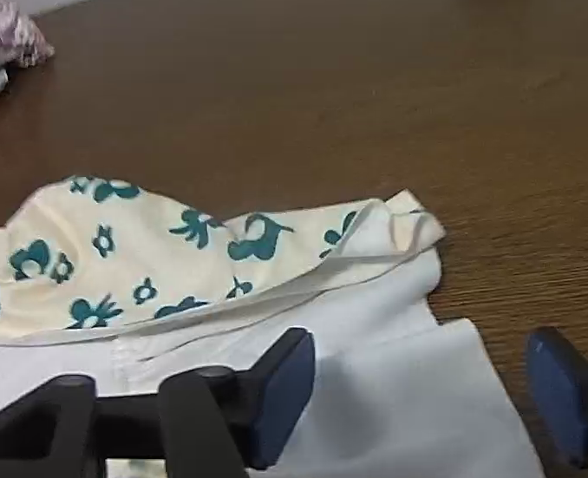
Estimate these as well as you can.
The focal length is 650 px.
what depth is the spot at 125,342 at Around 24.3 cm.
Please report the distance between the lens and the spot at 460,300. Around 21.8 cm.
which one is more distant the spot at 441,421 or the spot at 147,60 The spot at 147,60.
